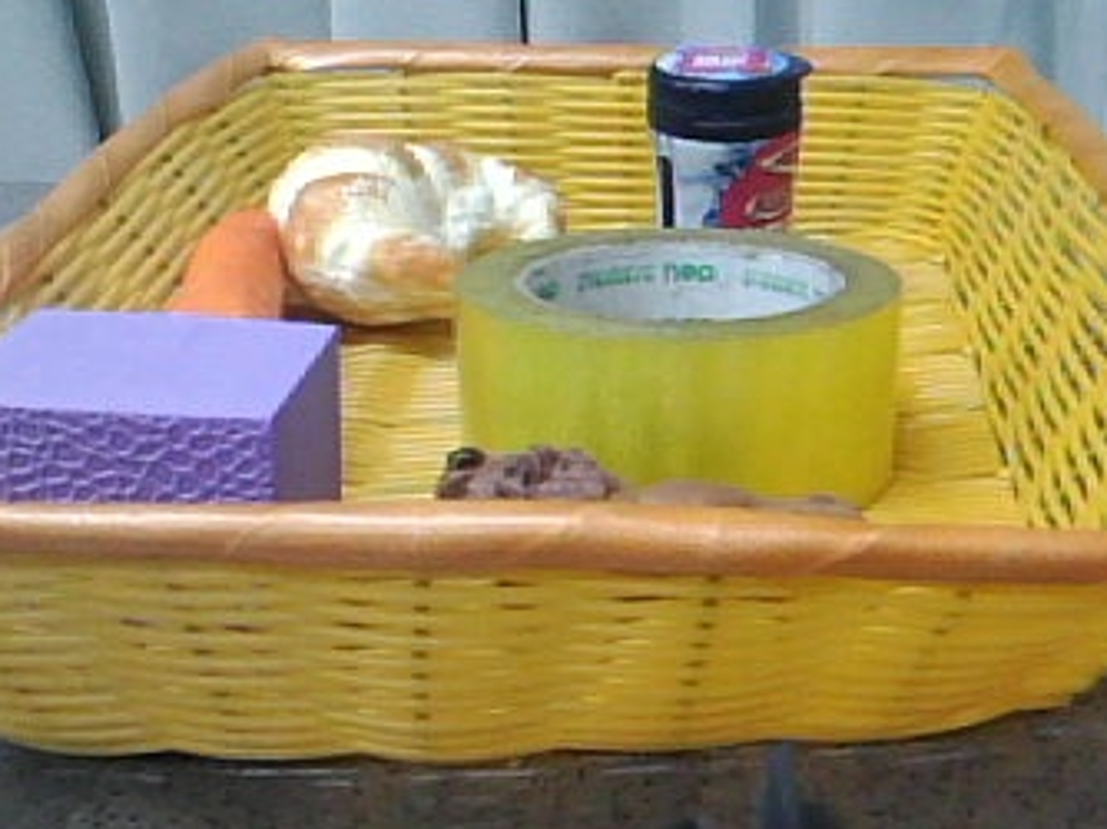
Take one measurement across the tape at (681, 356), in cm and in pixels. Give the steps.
True size ≈ 10.6 cm
Edge pixels: (454, 336), (896, 375)
Size in pixels = √((896 - 454)² + (375 - 336)²) = 444 px
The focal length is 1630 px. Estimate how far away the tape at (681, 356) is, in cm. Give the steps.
Distance from the camera = focal length · true size / size in pixels = 1630 · 10.6 / 444 = 38.9 cm
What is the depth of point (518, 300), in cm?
38.3
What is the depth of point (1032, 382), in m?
0.433
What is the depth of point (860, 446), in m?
0.387
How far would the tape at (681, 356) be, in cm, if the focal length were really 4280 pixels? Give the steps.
Distance from the camera = focal length · true size / size in pixels = 4280 · 10.6 / 444 = 102.2 cm
